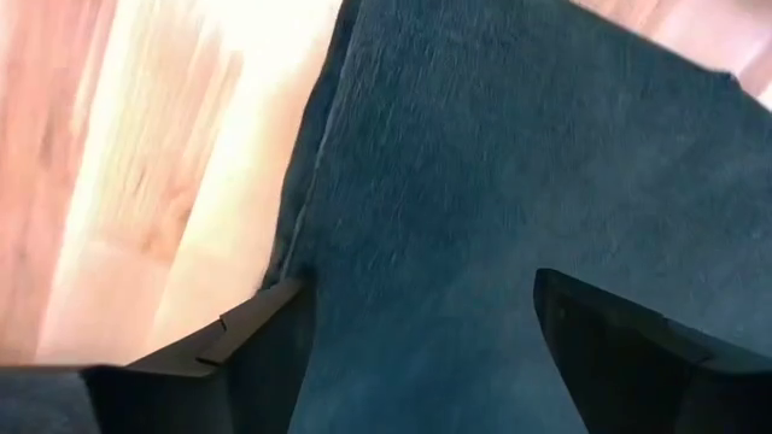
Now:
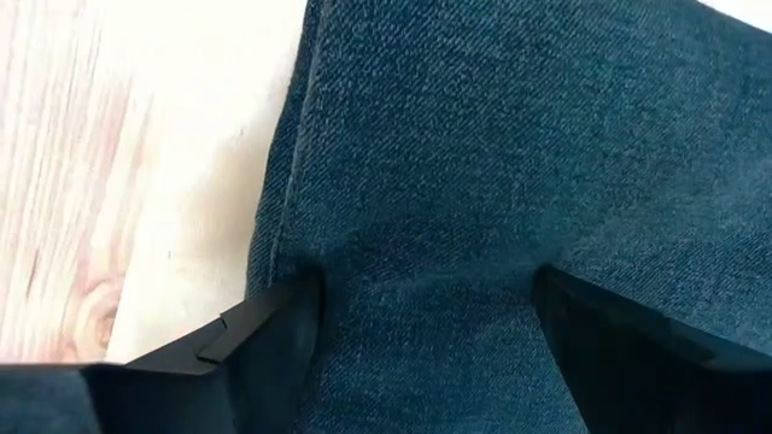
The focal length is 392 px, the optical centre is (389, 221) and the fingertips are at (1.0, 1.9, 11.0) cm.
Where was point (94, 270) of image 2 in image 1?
[180, 181]
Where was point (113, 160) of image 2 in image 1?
[200, 107]
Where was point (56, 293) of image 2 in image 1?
[153, 195]
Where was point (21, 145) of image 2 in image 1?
[139, 93]
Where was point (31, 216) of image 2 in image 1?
[145, 141]
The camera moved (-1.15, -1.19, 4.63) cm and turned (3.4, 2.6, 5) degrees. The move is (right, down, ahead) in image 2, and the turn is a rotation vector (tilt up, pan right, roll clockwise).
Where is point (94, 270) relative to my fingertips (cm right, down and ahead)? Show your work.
In image 1: (180, 181)
Lens distortion: small
Without the rotation = (180, 181) rotated by (-3.4, -2.6, -5) degrees = (155, 223)
Disparity in x = 155 - 94 = 61 px
Pixels from centre = 155 - 389 = -234 px
Depth = (focal length * move right - pixels from centre * move ahead) / disparity = (392 * (-1.15) - (-234) * 4.63) / 61 = (-450.8 - (-1083.42)) / 61 = 632.62 / 61 = 10.4 cm
Right of the camera ~ -8.0 cm
Down from the camera ~ 1.3 cm
Offset = (right, down, depth) - fingertips = (-8.0, 1.3, 10.4) - (1.0, 1.9, 11.0) = (-9.0, -0.6, -0.6) cm
Between the fingers? no
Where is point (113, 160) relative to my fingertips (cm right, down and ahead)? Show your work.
In image 1: (200, 107)
Lens distortion: small
Without the rotation = (200, 107) rotated by (-3.4, -2.6, -5) degrees = (172, 147)
Disparity in x = 172 - 113 = 59 px
Pixels from centre = 172 - 389 = -217 px
Depth = (focal length * move right - pixels from centre * move ahead) / disparity = (392 * (-1.15) - (-217) * 4.63) / 59 = (-450.8 - (-1004.71)) / 59 = 553.91 / 59 = 9.4 cm
Right of the camera = (x - centre x) * depth / focal length = (113 - 389) * 9.4 / 392 = -6.6 cm
Down from the camera = (y - centre y) * depth / focal length = (160 - 221) * 9.4 / 392 = -1.5 cm
Offset = (right, down, depth) - fingertips = (-6.6, -1.5, 9.4) - (1.0, 1.9, 11.0) = (-7.6, -3.4, -1.6) cm
Between the fingers? no
